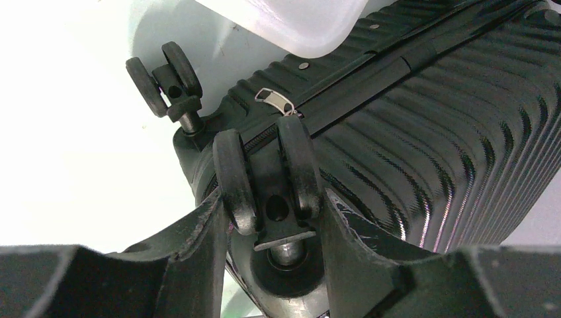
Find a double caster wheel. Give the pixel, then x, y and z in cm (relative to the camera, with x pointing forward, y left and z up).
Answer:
(267,175), at (13.8, 0.7, -0.9)

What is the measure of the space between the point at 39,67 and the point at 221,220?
0.227 metres

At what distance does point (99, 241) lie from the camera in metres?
0.328

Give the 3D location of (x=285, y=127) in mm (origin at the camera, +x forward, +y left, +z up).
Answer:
(139, -2, 15)

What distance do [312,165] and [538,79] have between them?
21.8 centimetres

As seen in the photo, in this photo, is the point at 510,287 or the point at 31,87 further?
the point at 31,87

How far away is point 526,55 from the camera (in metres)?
0.232

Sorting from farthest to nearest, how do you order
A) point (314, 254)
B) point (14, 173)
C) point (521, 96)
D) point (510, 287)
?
point (14, 173) → point (521, 96) → point (314, 254) → point (510, 287)

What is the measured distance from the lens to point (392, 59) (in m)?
0.249

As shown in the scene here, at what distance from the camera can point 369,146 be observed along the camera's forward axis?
0.198 meters

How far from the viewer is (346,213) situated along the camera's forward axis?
0.101 meters

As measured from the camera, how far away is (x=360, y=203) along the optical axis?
174mm

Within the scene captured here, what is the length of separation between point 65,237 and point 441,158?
37.3 centimetres

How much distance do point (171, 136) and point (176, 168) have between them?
1.72 inches

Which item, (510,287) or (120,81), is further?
(120,81)

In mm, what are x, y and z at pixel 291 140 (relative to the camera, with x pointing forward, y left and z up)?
(134, -5, 8)

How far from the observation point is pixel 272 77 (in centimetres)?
28.1

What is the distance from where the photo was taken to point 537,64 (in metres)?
0.226
